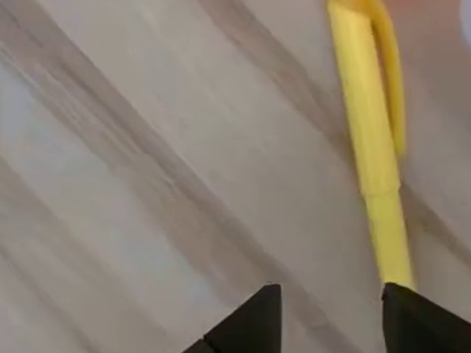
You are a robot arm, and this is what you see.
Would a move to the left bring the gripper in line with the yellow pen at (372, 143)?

No.

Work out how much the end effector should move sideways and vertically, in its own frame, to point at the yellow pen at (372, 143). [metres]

0.01 right, then 0.03 up

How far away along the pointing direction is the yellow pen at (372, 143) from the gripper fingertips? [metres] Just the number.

0.03

